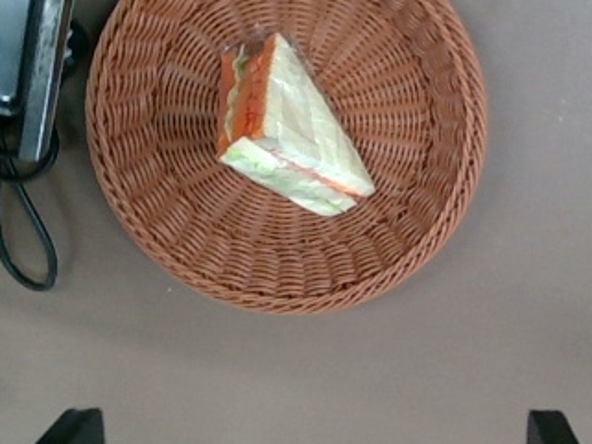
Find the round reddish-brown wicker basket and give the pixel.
column 408, row 15
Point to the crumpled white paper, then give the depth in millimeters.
The camera can't see the crumpled white paper from here.
